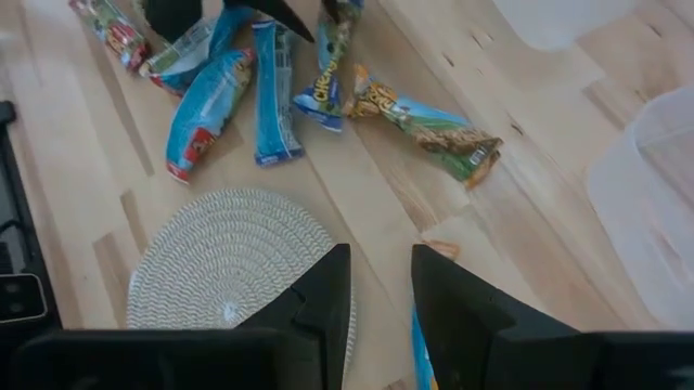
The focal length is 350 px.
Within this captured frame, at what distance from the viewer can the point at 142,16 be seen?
37.1 centimetres

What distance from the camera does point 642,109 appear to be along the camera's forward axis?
0.245m

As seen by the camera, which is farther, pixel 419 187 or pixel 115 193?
pixel 115 193

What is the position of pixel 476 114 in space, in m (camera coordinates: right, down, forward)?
(0.099, -0.064, 0.271)

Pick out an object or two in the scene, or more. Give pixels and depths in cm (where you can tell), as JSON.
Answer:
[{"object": "teal-tan bar", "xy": [419, 341]}, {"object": "white woven disc", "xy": [227, 270], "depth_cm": 28.5}]

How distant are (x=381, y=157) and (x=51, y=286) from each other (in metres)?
0.331

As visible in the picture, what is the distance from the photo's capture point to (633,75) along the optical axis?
250mm

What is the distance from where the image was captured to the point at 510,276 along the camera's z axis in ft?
0.800

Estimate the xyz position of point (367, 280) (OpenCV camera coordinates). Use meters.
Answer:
(0.014, 0.062, 0.265)

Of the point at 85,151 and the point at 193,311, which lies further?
the point at 85,151

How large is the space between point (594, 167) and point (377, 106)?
0.523 ft

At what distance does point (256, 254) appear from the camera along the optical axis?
11.10 inches

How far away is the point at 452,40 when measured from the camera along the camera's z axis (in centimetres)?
28.6

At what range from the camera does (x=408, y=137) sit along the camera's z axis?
28.0 cm

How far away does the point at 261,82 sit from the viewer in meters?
0.297

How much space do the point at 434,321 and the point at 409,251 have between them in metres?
0.179

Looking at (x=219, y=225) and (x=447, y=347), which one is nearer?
(x=447, y=347)

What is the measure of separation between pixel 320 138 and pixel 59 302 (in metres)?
0.288
